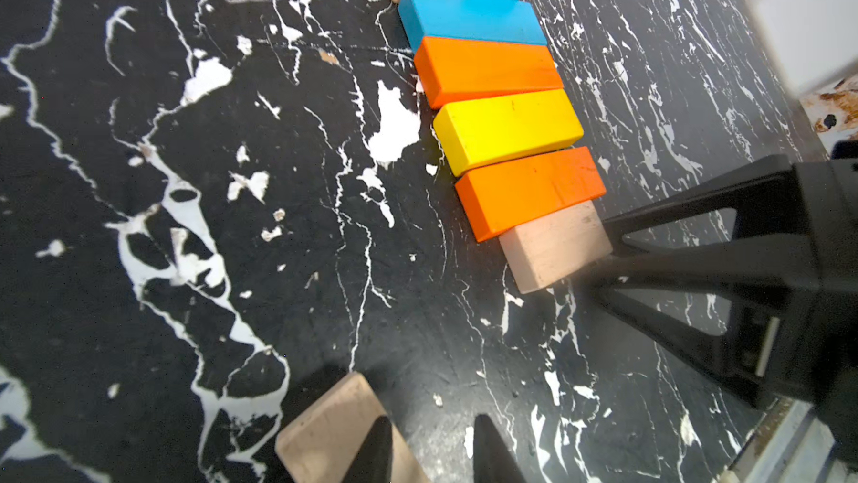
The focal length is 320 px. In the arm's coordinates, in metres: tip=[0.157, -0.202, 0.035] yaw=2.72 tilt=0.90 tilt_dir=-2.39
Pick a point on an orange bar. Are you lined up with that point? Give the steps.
Orange bar: at (509, 193)
Spot straight below the gripper: (403, 420)
Error right in the picture ≈ 0.044 m
Error up in the picture ≈ 0.090 m
Picture right, in the arm's axes = (cos(yaw), sin(yaw)) = (cos(2.72), sin(2.72)) = (-0.912, 0.409)
Picture up, in the arm's axes = (-sin(yaw), cos(yaw)) = (-0.409, -0.912)
Move = error right × picture right + error up × picture up = 0.044 × (-0.912, 0.409) + 0.090 × (-0.409, -0.912) = (-0.077, -0.064) m
Goal = tip + move = (0.157, -0.202) + (-0.077, -0.064) = (0.080, -0.266) m
Distance to move = √((-0.077)² + (-0.064)²) = 0.100 m
Lined up (within 0.02 m)? 0.100 ≥ 0.02, so no
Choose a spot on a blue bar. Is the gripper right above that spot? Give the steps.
Blue bar: at (436, 12)
Spot straight below the gripper: (403, 420)
Error right in the picture ≈ 0.006 m
Error up in the picture ≈ 0.177 m
Picture right, in the arm's axes = (cos(yaw), sin(yaw)) = (cos(2.72), sin(2.72)) = (-0.912, 0.409)
Picture up, in the arm's axes = (-sin(yaw), cos(yaw)) = (-0.409, -0.912)
Move = error right × picture right + error up × picture up = 0.006 × (-0.912, 0.409) + 0.177 × (-0.409, -0.912) = (-0.078, -0.159) m
Goal = tip + move = (0.157, -0.202) + (-0.078, -0.159) = (0.079, -0.361) m
Distance to move = √((-0.078)² + (-0.159)²) = 0.177 m
Lined up (within 0.02 m)? 0.177 ≥ 0.02, so no
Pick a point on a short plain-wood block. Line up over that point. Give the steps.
Short plain-wood block: at (551, 247)
Spot straight below the gripper: (403, 420)
Error right in the picture ≈ 0.066 m
Error up in the picture ≈ 0.068 m
Picture right, in the arm's axes = (cos(yaw), sin(yaw)) = (cos(2.72), sin(2.72)) = (-0.912, 0.409)
Picture up, in the arm's axes = (-sin(yaw), cos(yaw)) = (-0.409, -0.912)
Move = error right × picture right + error up × picture up = 0.066 × (-0.912, 0.409) + 0.068 × (-0.409, -0.912) = (-0.088, -0.035) m
Goal = tip + move = (0.157, -0.202) + (-0.088, -0.035) = (0.069, -0.237) m
Distance to move = √((-0.088)² + (-0.035)²) = 0.095 m
Lined up before the move (within 0.02 m)? 0.095 ≥ 0.02, so no
